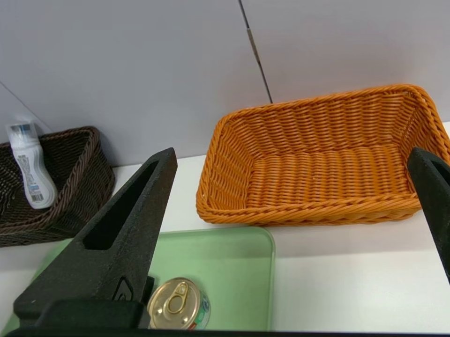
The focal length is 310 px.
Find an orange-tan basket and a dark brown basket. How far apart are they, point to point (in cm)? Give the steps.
Orange-tan basket: pixel (328, 154), depth ≈ 47.5 cm
Dark brown basket: pixel (79, 186), depth ≈ 46.2 cm
Offset across the image ≈ 38.7 cm
Depth offset = 47.5 - 46.2 = 1.3 cm
Straight-line distance = √(offset across the image² + depth offset²) = √(38.7² + 1.3²) = 38.7 cm
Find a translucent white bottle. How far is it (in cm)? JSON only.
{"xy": [30, 166], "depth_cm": 51.5}
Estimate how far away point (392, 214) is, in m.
0.359
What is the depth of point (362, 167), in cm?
44.0
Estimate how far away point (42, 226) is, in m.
0.411
